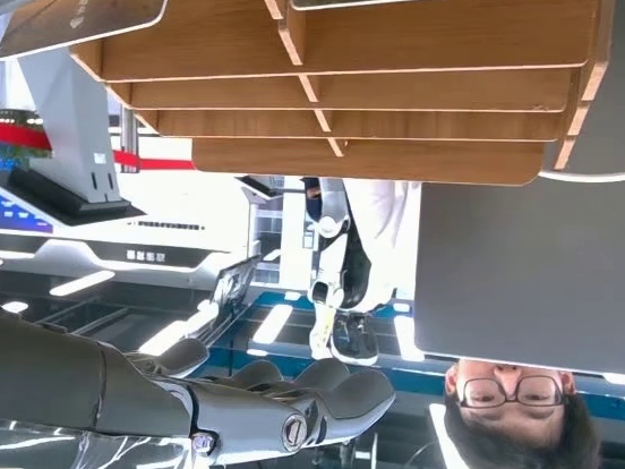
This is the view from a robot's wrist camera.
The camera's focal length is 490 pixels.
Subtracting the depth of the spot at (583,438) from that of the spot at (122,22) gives -64.1 cm.
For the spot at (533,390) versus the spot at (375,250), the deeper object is the spot at (375,250).
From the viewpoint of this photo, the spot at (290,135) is 26.7 cm away.
